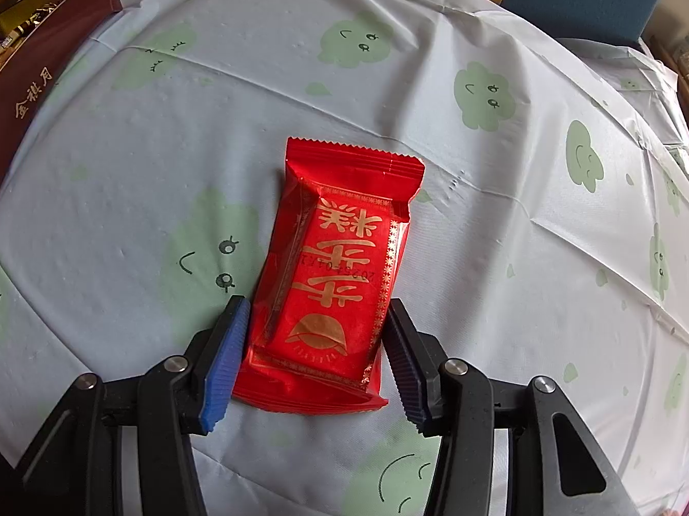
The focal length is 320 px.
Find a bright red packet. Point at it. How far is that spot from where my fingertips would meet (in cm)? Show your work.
Where the fingertips would meet: at (316, 308), depth: about 12.9 cm
Bright red packet: at (340, 228), depth: about 12.1 cm
Forward = object depth - fingertip depth = 12.1 - 12.9 = -0.8 cm
Right of the fingertips: about 0.9 cm
Down from the fingertips: about -3.4 cm
Distance = sqrt(forward^2 + right^2 + down^2) = sqrt((-0.8)^2 + 0.9^2 + (-3.4)^2) = 3.6 cm
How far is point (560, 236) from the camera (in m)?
0.14
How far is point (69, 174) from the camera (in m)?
0.14
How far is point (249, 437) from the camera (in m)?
0.10
